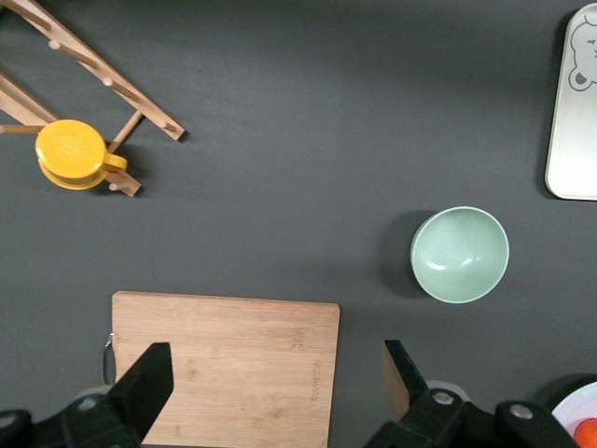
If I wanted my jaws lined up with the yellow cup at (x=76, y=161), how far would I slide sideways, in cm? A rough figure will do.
About 24cm to the left.
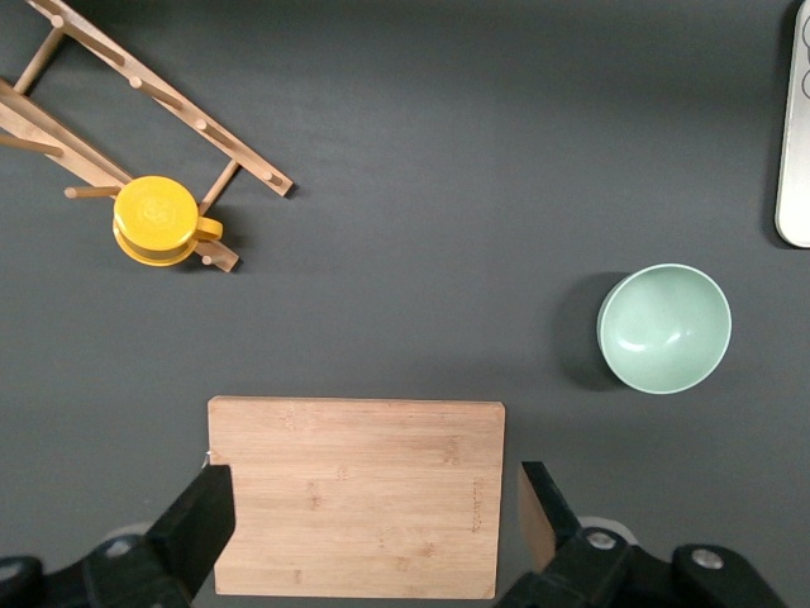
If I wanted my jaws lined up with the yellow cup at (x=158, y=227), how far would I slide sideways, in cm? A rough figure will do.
About 21cm to the left.
